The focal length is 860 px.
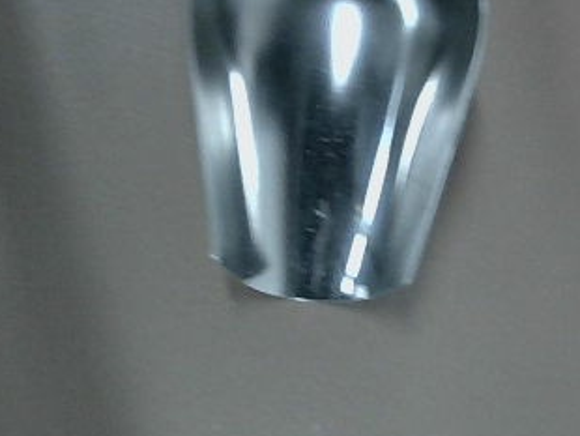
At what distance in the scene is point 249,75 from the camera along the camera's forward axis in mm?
285

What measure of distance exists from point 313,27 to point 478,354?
134mm

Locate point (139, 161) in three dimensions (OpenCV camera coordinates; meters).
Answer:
(-0.055, -0.020, 0.316)

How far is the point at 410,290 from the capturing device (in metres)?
0.319

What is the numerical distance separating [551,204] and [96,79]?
0.174 m

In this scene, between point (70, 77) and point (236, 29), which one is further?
point (70, 77)

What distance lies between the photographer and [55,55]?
0.315 m

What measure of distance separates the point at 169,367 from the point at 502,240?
0.131m

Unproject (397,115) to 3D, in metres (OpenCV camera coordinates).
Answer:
(0.036, -0.035, 0.291)

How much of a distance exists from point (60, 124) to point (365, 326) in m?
0.133

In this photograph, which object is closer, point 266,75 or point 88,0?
point 266,75

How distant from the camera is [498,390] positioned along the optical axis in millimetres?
319

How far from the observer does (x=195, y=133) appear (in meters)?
0.317

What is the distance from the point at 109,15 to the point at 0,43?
4.0 cm

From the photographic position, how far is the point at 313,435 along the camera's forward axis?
31.7 cm

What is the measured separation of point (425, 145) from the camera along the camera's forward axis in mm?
292

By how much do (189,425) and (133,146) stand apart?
103mm

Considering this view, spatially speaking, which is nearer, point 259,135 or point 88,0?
point 259,135

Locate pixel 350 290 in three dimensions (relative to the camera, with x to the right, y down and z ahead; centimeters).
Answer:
(2.1, 2.5, 30.0)

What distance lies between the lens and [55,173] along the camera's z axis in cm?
31.5

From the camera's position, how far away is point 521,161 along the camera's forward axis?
12.62 inches
